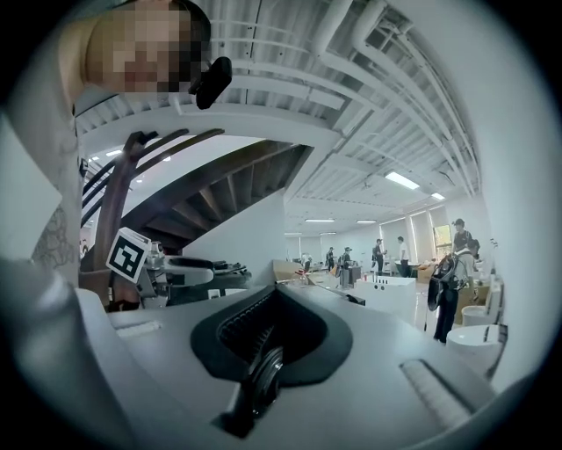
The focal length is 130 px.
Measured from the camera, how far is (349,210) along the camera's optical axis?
3932mm

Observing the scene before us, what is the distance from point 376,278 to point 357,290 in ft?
2.272

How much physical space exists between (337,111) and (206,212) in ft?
6.030

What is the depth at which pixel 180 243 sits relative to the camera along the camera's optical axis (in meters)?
1.774

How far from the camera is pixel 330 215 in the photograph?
399.7cm

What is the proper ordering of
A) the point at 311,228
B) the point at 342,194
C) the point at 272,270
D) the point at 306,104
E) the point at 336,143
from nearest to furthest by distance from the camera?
the point at 306,104 < the point at 336,143 < the point at 272,270 < the point at 342,194 < the point at 311,228

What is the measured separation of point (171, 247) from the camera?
1.534m

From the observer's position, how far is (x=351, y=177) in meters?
2.287

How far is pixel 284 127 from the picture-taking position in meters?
1.069

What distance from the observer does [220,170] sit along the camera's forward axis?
102.2cm

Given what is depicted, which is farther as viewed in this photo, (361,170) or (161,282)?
(361,170)

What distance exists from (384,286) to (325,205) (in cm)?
254.4

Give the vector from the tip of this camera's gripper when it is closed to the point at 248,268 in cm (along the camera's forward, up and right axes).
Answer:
(199.7, -71.9, -49.6)

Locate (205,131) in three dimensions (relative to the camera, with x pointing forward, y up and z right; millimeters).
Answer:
(1002, 836, -680)

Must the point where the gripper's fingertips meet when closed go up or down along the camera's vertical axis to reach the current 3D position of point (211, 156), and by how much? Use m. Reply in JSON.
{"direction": "up", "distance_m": 0.627}

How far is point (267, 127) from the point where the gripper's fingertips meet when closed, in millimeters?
1321

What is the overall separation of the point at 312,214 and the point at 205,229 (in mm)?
2962

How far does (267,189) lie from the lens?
2335mm

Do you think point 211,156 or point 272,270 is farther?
point 272,270

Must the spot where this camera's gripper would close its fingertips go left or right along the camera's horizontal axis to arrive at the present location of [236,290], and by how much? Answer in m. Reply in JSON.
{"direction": "left", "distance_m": 0.292}

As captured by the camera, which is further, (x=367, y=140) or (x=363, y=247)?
(x=363, y=247)

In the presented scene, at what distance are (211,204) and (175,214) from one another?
41.7cm

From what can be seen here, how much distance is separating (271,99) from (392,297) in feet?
13.146

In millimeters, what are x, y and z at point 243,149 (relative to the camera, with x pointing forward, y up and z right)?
(1106, 654, -325)

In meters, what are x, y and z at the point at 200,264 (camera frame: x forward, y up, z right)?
(0.267, -0.095, -0.177)

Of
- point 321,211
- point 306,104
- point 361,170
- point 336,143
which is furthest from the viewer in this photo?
point 321,211

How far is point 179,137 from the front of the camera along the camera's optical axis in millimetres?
965
